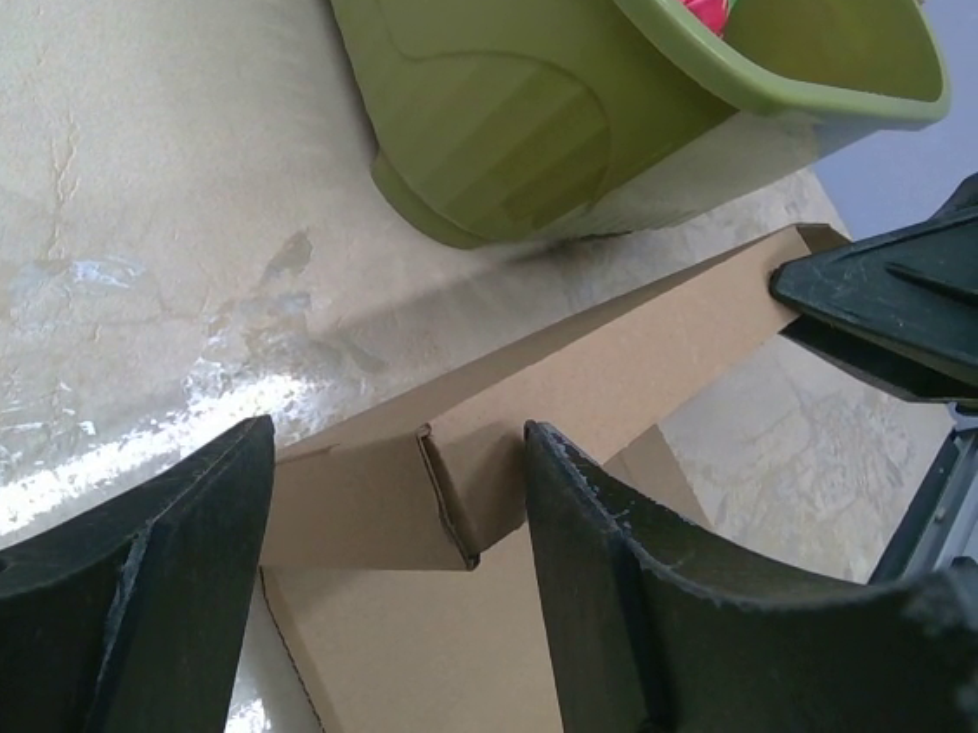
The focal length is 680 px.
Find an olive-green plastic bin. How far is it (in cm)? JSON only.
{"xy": [548, 96], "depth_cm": 23.8}
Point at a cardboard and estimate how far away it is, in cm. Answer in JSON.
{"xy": [410, 486], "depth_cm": 14.5}
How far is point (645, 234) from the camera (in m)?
0.443
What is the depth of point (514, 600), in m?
0.293
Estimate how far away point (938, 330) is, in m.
0.217
